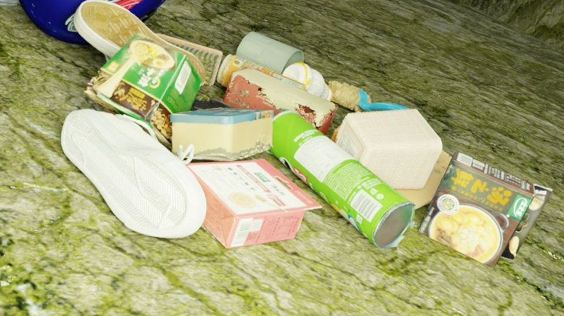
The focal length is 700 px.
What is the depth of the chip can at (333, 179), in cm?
91.4
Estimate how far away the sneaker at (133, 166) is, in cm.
76.5
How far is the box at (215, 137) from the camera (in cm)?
89.0
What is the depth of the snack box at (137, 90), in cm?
89.0
